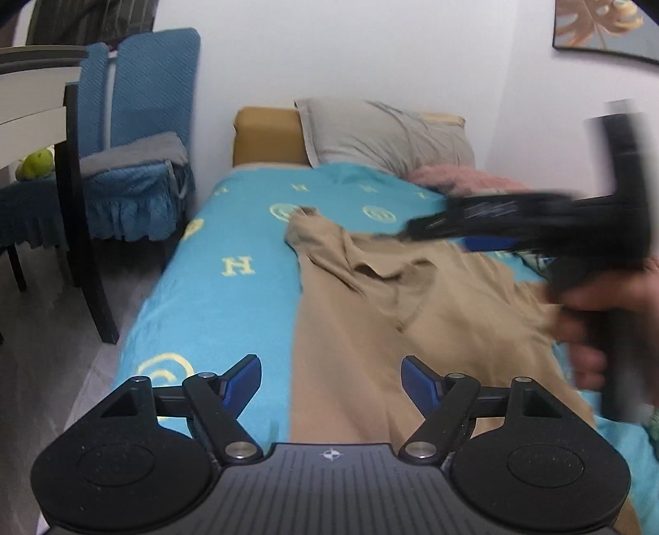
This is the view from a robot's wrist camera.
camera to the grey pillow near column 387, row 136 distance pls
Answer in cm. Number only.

94.8

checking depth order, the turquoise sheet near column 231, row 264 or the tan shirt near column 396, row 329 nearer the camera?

tan shirt

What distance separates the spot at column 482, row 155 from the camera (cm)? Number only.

125.7

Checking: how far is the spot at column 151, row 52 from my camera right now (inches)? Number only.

29.8

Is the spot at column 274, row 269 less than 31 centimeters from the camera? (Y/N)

N

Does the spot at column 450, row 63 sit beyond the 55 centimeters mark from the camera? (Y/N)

Y

